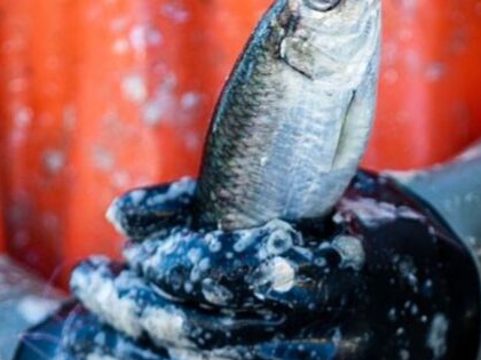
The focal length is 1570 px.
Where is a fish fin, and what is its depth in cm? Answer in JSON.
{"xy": [356, 125], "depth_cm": 50.9}
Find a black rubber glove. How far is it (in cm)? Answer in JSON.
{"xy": [283, 311], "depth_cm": 52.7}
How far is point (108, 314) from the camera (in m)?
0.557
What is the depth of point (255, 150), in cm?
51.2
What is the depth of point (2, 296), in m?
0.646
